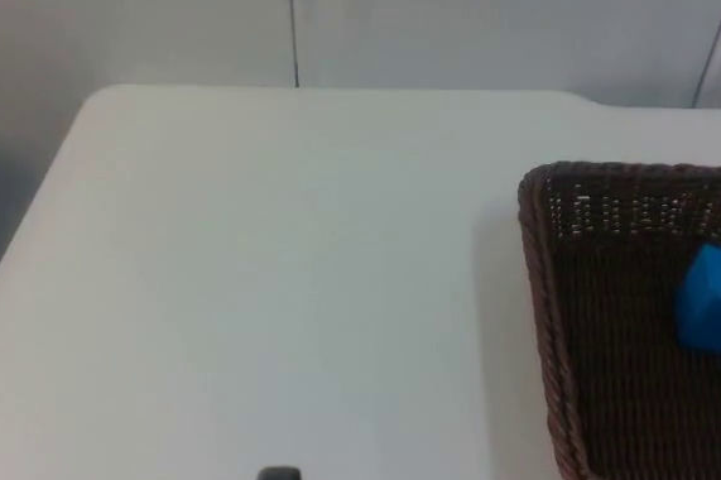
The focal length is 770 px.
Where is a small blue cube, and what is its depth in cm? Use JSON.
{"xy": [698, 307], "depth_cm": 51.0}
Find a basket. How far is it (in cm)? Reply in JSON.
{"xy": [614, 231], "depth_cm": 59.6}
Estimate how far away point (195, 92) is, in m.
0.790
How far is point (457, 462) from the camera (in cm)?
48.6
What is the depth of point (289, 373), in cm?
53.7
